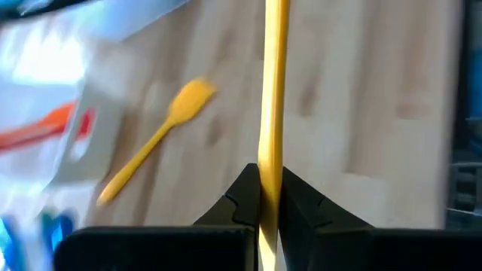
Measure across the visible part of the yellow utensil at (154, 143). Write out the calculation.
Actual span ≈ 20.8 cm
Endpoints: (104, 203), (206, 81)
Span in pixels = √((206 − 104)² + (203 − 81)²) = 159 px
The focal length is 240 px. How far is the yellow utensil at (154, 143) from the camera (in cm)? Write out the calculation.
Distance from the camera = focal length × actual span / span in pixels = 240 × 20.8 / 159 = 31.4 cm
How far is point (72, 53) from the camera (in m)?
0.389
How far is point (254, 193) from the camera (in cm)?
7.7
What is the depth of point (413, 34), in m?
0.284
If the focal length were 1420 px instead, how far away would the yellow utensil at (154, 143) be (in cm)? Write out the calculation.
Distance from the camera = focal length × actual span / span in pixels = 1420 × 20.8 / 159 = 185.8 cm
